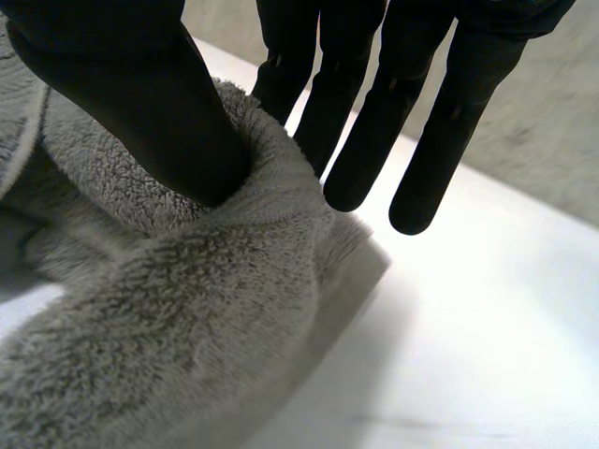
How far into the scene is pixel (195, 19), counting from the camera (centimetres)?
79.6 centimetres
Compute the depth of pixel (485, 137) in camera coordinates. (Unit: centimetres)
55.5 centimetres
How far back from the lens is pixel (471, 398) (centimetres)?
19.2 centimetres
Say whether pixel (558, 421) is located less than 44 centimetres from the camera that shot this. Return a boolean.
true
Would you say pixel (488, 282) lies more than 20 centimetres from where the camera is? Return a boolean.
true
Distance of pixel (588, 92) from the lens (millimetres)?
472 millimetres
